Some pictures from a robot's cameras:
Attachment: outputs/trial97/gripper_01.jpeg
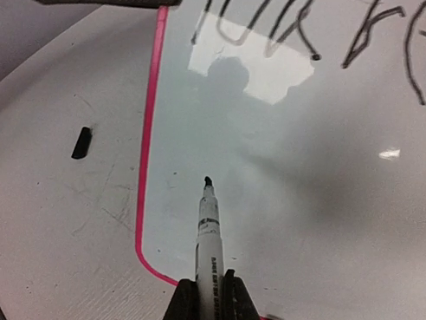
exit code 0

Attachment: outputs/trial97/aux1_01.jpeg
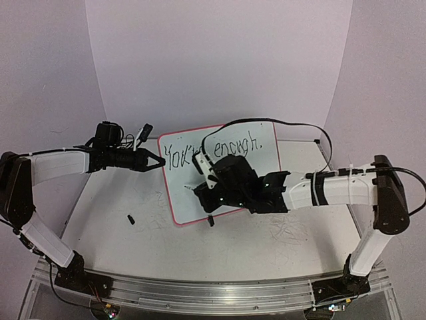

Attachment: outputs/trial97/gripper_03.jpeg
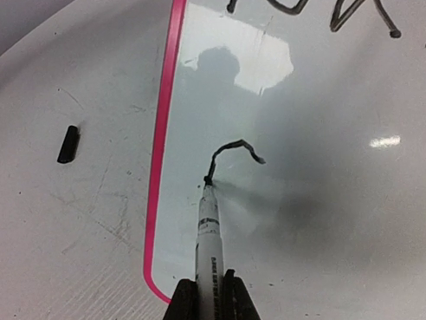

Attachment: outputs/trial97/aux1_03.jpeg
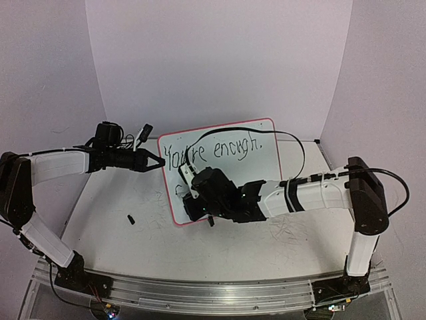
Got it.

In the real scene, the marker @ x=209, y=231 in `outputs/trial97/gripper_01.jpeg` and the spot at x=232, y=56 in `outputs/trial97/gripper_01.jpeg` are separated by 8.7 centimetres, point to point.
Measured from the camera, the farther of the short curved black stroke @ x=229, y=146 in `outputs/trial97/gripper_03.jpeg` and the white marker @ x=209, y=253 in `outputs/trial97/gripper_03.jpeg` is the short curved black stroke.
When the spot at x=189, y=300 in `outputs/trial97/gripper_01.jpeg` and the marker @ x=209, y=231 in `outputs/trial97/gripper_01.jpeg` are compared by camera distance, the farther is the marker @ x=209, y=231 in `outputs/trial97/gripper_01.jpeg`.
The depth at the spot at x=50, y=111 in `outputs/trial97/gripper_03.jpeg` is 31.2 centimetres.
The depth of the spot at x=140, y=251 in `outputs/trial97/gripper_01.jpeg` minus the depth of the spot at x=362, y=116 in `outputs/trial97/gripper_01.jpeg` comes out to 9.9 centimetres.
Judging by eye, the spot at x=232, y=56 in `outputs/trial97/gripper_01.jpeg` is 14.5 centimetres from the camera.
